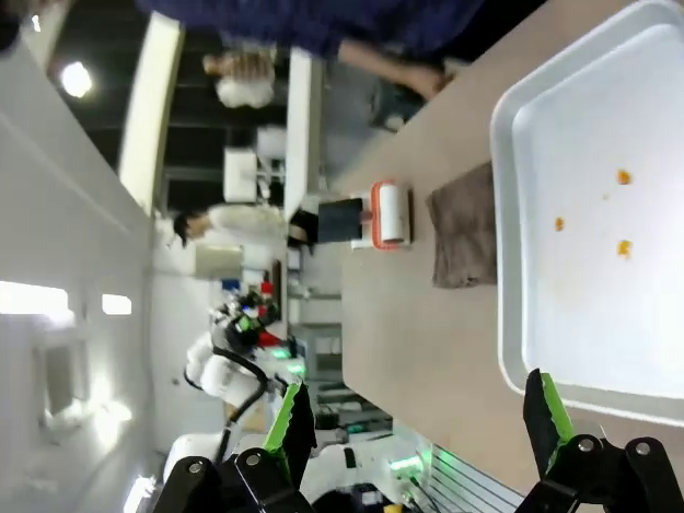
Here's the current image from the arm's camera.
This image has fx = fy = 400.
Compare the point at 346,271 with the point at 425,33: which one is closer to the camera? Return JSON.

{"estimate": "point at 425,33"}

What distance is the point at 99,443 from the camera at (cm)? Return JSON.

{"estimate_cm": 286.9}

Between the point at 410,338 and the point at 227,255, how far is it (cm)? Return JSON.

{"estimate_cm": 541.4}

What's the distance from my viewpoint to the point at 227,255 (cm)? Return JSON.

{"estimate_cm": 580.2}

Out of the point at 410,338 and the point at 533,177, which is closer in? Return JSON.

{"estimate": "point at 533,177"}

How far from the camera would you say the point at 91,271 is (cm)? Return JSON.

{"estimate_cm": 325.4}

